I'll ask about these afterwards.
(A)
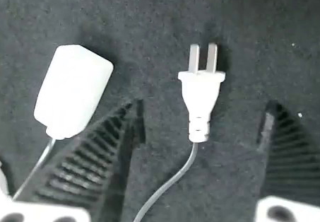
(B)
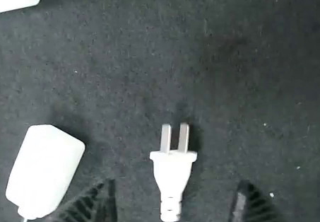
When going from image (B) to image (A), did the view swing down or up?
down
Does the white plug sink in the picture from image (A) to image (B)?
yes
